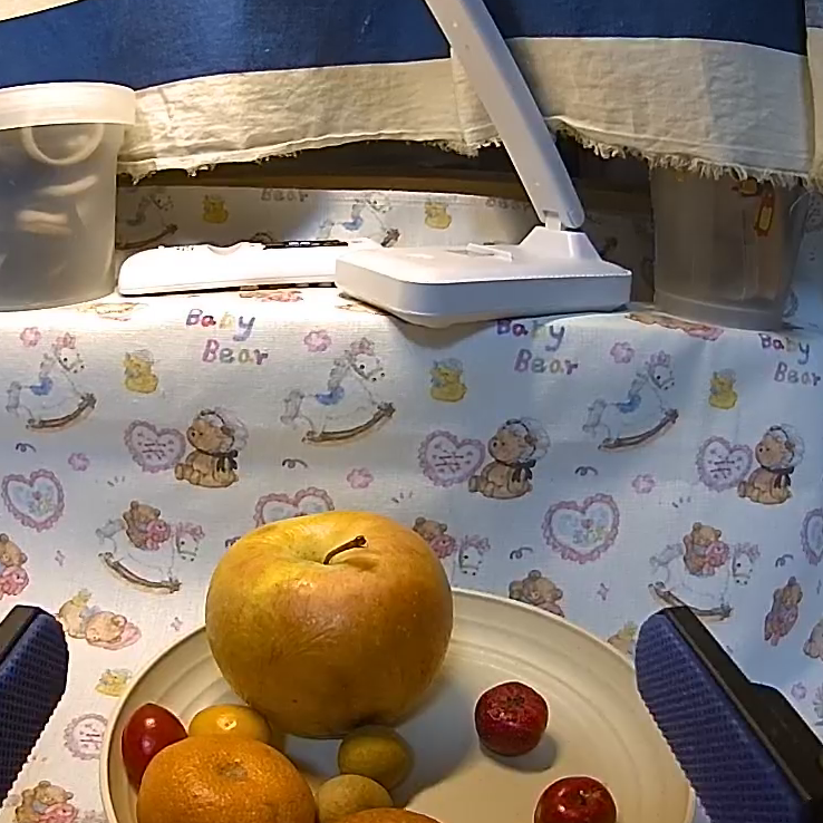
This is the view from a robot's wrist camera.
Q1. To close the gap between the white remote and the lit white desk lamp by moving only the white remote, which way should the arm slide it in the image, left or right?
A1. Right.

Q2. Would the left-right distance between the white remote and the lit white desk lamp start shrinking if the white remote rolled toward the left of the picture?
A2. No.

Q3. If a hand at the photo's centre retreats from the lidded translucent tub at <37, 196>, does it go right or left?
A3. Right.

Q4. If this photo were rotated 360 degrees, which side would the lidded translucent tub at <37, 196> be on, left or right?
A4. Left.

